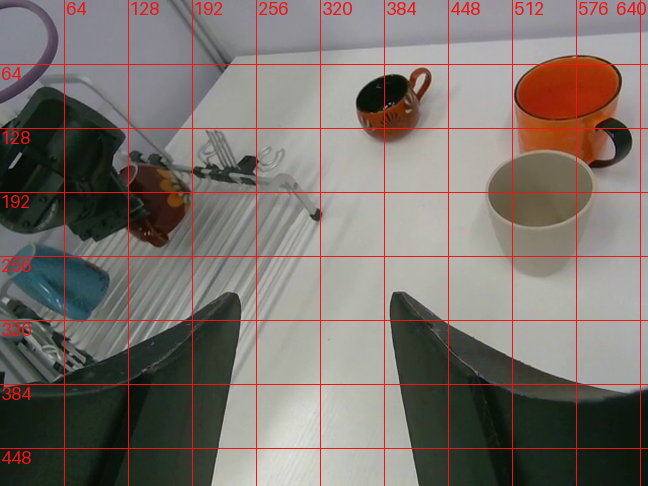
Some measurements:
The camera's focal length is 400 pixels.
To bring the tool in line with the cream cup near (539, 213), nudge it right.
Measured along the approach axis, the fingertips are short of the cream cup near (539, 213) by 18cm.
